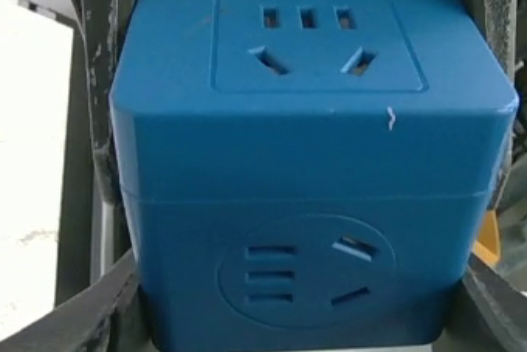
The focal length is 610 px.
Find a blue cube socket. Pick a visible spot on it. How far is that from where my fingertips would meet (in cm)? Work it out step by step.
Where the fingertips would meet: pixel (307, 245), depth ~ 14.9 cm
Blue cube socket: pixel (313, 124), depth ~ 8.4 cm
Ahead = object depth - fingertip depth = 8.4 - 14.9 = -6.5 cm
Right of the fingertips ~ 0.2 cm
Down from the fingertips ~ -2.5 cm
Distance = sqrt(ahead**2 + right**2 + down**2) = sqrt((-6.5)**2 + 0.2**2 + (-2.5)**2) = 7.0 cm
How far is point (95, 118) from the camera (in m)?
0.104
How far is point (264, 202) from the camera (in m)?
0.091
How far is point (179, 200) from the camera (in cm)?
8.9
